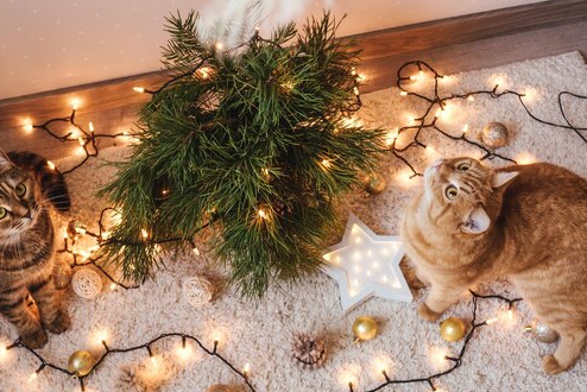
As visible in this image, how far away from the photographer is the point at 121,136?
1.59m

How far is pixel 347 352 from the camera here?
1.32 metres

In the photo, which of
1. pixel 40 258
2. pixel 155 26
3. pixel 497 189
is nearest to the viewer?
pixel 497 189

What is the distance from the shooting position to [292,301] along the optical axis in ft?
4.50

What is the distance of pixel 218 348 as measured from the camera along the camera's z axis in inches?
52.4

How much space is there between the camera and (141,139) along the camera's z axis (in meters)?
1.13

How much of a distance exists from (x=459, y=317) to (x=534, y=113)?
0.64 meters

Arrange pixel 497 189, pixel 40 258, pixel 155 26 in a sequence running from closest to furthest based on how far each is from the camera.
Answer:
pixel 497 189, pixel 40 258, pixel 155 26

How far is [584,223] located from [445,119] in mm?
597

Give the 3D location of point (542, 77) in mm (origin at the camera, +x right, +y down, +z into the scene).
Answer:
(727, -345, 1656)

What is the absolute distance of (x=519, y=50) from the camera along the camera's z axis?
5.65 ft

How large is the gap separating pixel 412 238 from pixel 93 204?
2.79 ft

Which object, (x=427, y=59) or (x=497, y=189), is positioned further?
(x=427, y=59)

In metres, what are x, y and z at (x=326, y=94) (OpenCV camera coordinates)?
(0.06, -0.19, 1.04)

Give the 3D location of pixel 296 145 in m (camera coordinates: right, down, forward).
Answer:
(0.01, -0.10, 1.08)

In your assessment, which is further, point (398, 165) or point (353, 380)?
point (398, 165)

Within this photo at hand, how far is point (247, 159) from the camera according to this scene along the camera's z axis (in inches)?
40.6

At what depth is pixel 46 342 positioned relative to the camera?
4.37ft

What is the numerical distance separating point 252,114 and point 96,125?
750 millimetres

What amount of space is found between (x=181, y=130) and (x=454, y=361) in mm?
823

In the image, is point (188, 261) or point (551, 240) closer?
point (551, 240)

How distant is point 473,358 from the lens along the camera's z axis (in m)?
1.31

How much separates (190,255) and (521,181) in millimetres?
802
